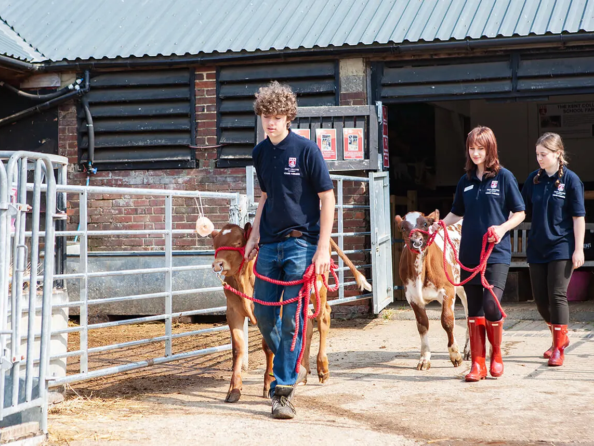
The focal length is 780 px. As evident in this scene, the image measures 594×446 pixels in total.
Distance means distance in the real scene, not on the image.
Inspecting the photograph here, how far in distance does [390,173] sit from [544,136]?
7425 millimetres

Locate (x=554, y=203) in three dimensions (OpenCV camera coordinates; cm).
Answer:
(203, -16, 613)

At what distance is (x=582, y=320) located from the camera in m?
8.89

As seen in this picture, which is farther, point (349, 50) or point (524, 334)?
point (349, 50)

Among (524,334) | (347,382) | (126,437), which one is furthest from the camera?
(524,334)

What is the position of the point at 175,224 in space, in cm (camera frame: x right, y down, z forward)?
(-160, 2, 1025)

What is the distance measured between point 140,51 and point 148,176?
5.33 feet

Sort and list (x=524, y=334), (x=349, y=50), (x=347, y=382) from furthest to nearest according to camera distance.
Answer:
(x=349, y=50)
(x=524, y=334)
(x=347, y=382)

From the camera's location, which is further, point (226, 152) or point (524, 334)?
point (226, 152)

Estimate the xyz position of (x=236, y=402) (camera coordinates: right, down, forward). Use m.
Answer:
(-0.40, 1.19, 5.16)

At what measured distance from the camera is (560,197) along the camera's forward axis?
20.1 feet

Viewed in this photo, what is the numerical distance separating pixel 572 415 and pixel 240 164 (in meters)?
6.21

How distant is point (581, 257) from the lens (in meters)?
6.01

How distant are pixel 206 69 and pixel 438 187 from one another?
21.3 ft

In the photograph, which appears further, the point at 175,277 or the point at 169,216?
the point at 175,277

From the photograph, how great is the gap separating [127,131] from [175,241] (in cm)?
158

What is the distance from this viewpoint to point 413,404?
5046 mm

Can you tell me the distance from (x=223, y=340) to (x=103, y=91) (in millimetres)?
4110

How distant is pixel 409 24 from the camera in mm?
9584

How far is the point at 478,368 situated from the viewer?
5720 millimetres

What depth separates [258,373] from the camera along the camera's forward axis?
6.31 m

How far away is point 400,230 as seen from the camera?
20.2 ft

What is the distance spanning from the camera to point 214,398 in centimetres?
534
